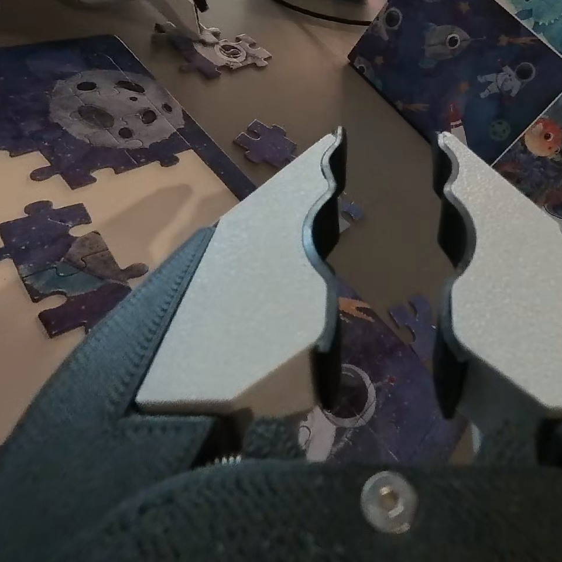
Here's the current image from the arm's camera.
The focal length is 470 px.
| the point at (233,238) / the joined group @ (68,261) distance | 14.7 cm. |
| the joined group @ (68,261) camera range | 22.2 cm. |
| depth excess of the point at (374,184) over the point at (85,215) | 6.8 cm. |
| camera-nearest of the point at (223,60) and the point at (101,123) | The point at (101,123). |
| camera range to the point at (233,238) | 9.6 cm. |
